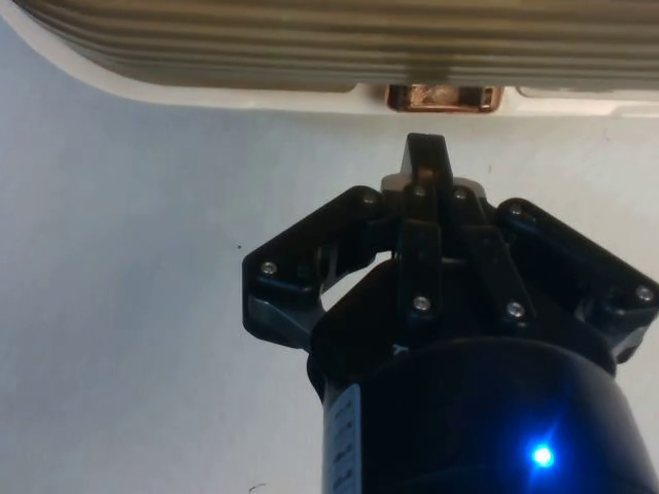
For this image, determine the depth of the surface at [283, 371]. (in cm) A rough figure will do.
Maybe 47 centimeters.
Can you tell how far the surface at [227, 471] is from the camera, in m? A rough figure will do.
Depth: 0.51 meters.
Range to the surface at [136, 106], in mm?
The depth is 383 millimeters.
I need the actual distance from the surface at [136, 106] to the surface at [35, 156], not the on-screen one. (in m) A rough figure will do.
Roughly 0.07 meters in a straight line.
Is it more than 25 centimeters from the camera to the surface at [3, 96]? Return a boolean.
true
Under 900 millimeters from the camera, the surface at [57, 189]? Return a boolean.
true
